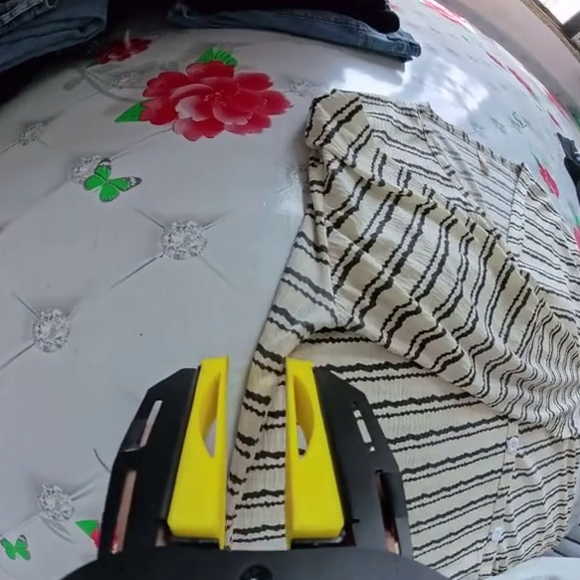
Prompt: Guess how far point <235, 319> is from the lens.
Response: Roughly 7.2 inches.

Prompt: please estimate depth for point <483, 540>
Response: Roughly 6.8 inches.

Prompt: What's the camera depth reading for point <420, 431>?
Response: Roughly 7.5 inches.

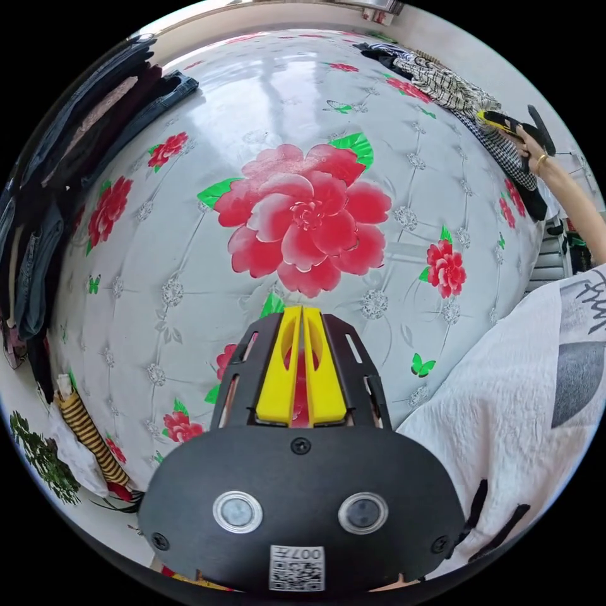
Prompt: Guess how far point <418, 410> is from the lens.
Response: Roughly 7.8 inches.

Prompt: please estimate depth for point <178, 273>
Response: Roughly 7.3 inches.

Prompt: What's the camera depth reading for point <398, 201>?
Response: Roughly 7.5 inches.

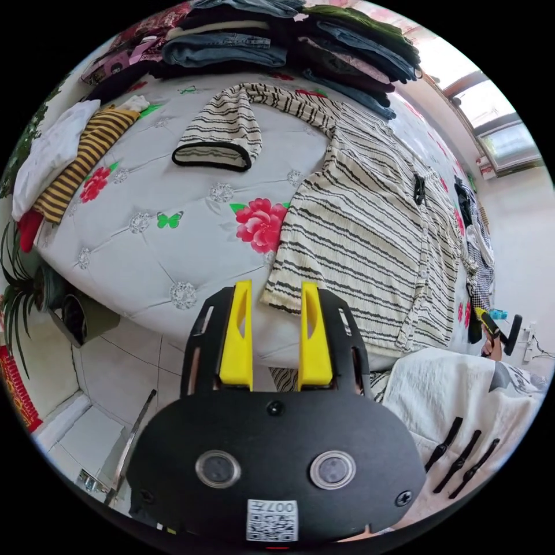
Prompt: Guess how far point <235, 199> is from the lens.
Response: Roughly 7.5 inches.

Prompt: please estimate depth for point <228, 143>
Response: Roughly 6.2 inches.

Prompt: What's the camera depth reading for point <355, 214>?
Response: Roughly 8.9 inches.

